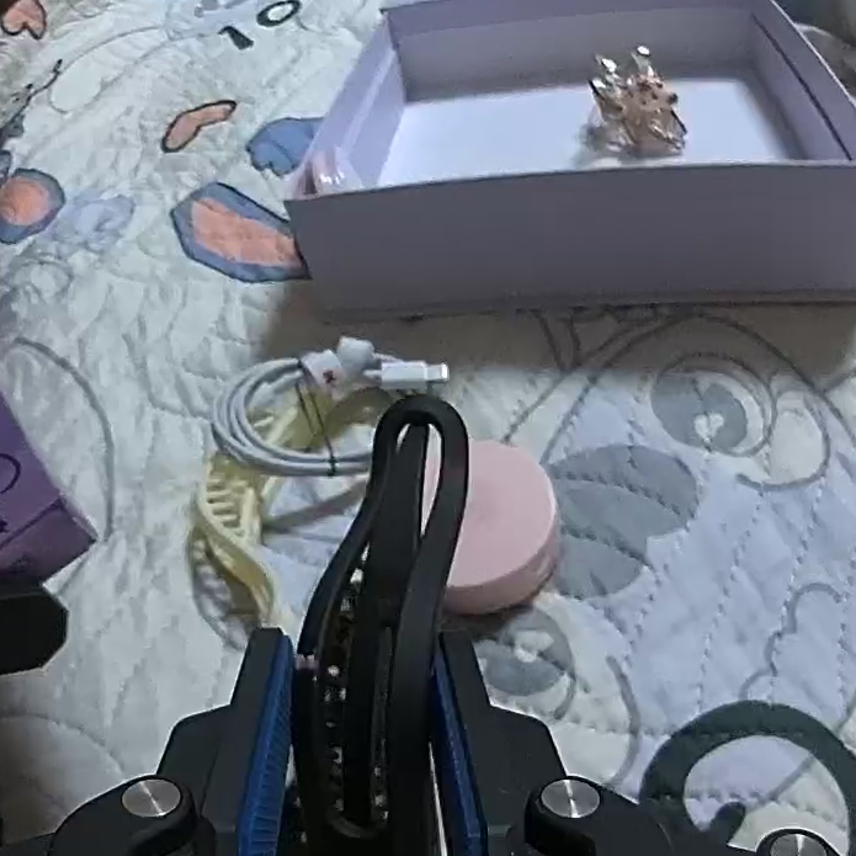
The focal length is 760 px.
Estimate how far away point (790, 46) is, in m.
0.29
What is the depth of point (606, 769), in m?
0.17
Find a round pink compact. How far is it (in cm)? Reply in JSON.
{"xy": [509, 542], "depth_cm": 20.3}
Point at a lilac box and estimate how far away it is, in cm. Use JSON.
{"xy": [761, 224], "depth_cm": 22.8}
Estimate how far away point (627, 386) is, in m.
0.25
